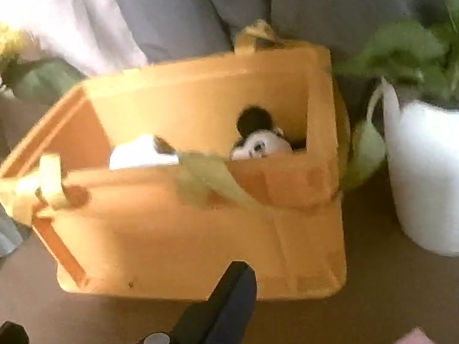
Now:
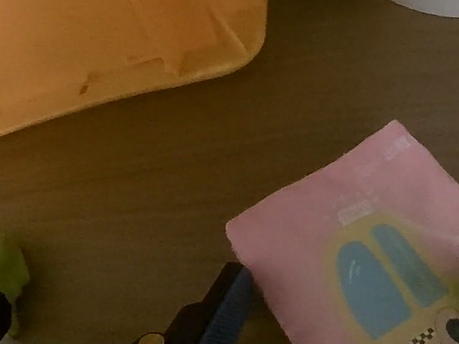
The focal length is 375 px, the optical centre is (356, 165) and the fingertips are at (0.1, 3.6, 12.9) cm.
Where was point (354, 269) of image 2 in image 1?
out of view
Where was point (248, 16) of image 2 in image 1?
[337, 260]
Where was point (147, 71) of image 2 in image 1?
[274, 285]
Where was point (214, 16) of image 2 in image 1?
[321, 262]
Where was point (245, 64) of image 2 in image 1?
[337, 290]
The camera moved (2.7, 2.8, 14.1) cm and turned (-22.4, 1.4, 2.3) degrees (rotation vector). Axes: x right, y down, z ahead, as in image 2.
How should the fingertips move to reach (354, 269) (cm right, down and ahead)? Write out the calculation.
Match in image 1: out of view, so can't triangulate
Depth by eye ≈ 11.6 cm
Right of the camera = (x - centre x) * depth / focal length = (354 - 356) * 11.6 / 375 = -0.1 cm
Down from the camera = (y - centre y) * depth / focal length = (269 - 165) * 11.6 / 375 = 3.2 cm
From the fingertips = (right, down, depth) - fingertips = (-0.1, 3.2, 11.6) - (0.1, 3.6, 12.9) = (-0.2, -0.4, -1.3) cm
Would the fingertips close on that exact spot? yes
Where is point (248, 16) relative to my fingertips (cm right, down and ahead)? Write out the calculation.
Match in image 1: (337, 260)
Lens distortion: too large to triangulate
Depth by eye ≈ 15.6 cm
Right of the camera ≈ -4.9 cm
Down from the camera ≈ -6.8 cm
From the fingertips = (right, down, depth) - fingertips = (-4.9, -6.8, 15.6) - (0.1, 3.6, 12.9) = (-5.0, -10.4, 2.7) cm
Would the fingertips close on that exact spot? no
